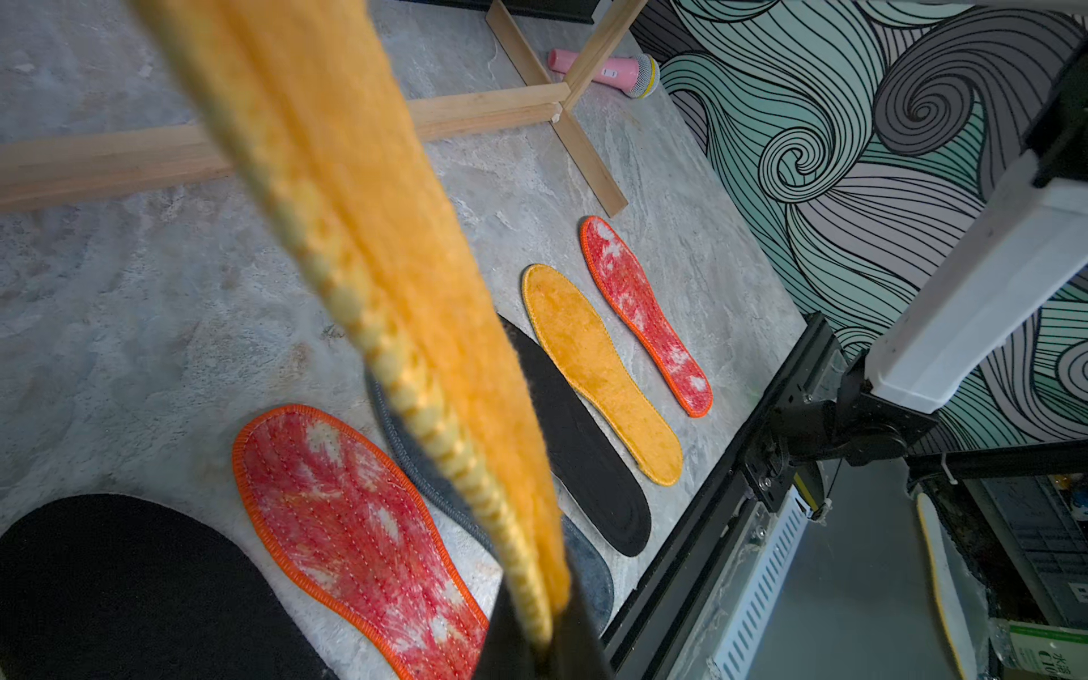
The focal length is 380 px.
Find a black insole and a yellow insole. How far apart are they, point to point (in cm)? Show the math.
Black insole: pixel (134, 596), depth ≈ 17.7 cm
Yellow insole: pixel (572, 334), depth ≈ 35.9 cm
Offset across the image ≈ 25.1 cm
Depth offset = 35.9 − 17.7 = 18.2 cm
Straight-line distance = √(offset across the image² + depth offset²) = √(25.1² + 18.2²) = 31.0 cm
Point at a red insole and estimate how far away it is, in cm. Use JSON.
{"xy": [338, 511], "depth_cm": 22.6}
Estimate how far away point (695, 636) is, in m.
0.326
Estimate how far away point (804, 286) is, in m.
0.679
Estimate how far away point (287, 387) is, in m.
0.238
